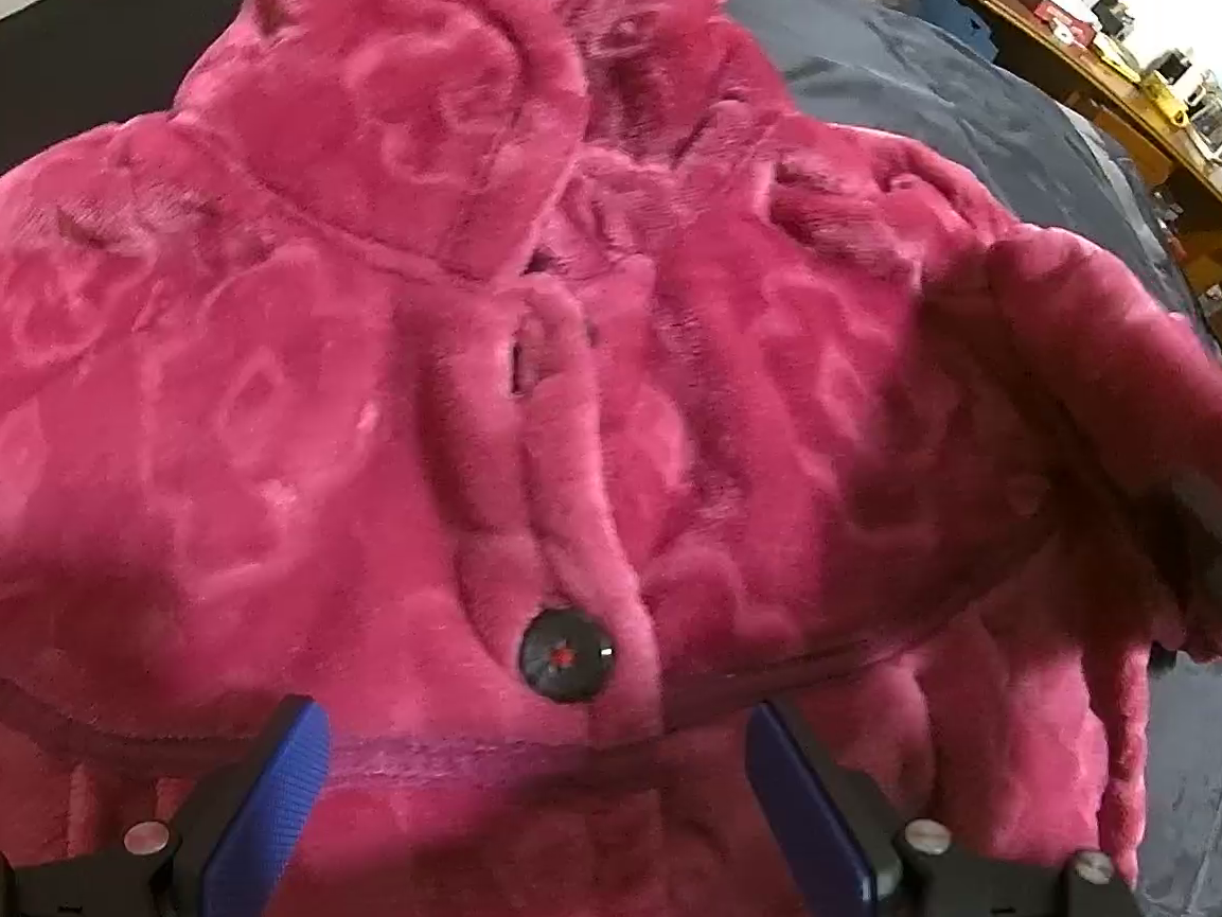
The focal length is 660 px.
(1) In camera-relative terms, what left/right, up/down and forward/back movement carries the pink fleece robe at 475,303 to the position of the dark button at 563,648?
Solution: right 2.0 centimetres; down 7.7 centimetres; back 1.9 centimetres
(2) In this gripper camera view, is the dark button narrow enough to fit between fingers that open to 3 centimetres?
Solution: yes
